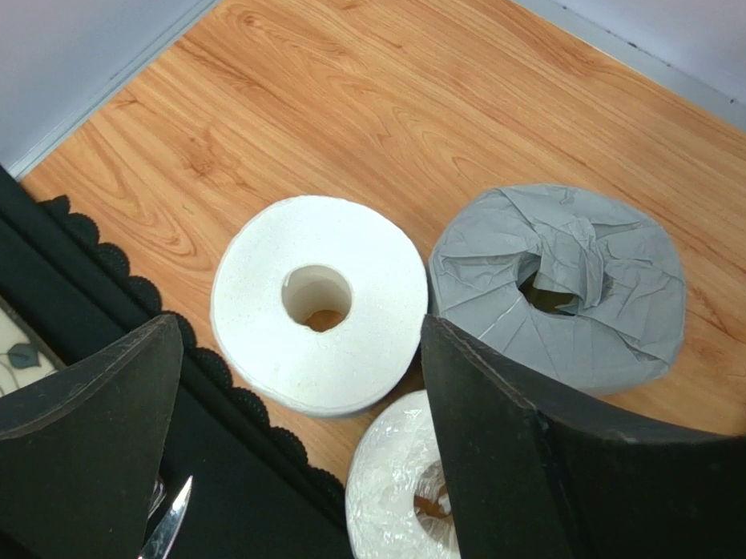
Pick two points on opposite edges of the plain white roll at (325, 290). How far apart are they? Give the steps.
Actual size ≈ 10.7 cm
Edge pixels: (272, 398), (367, 207)
Apparent size = √((367 − 272)² + (398 − 207)²) = 213 px
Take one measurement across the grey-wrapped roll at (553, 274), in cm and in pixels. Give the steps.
Actual size ≈ 11.1 cm
Edge pixels: (448, 227), (683, 333)
Apparent size = √((683 − 448)² + (333 − 227)²) = 258 px
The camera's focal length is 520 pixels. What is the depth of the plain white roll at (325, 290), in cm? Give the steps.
Distance = focal length × actual size / apparent size = 520 × 10.7 / 213 = 26.1 cm
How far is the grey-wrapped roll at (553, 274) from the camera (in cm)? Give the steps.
Distance = focal length × actual size / apparent size = 520 × 11.1 / 258 = 22.4 cm
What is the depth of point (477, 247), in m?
0.241
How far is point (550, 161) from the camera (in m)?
0.377
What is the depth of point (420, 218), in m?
0.373
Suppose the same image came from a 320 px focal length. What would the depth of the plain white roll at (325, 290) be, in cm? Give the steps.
Distance = focal length × actual size / apparent size = 320 × 10.7 / 213 = 16.1 cm
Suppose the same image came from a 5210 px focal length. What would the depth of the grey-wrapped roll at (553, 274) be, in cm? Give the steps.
Distance = focal length × actual size / apparent size = 5210 × 11.1 / 258 = 224.2 cm
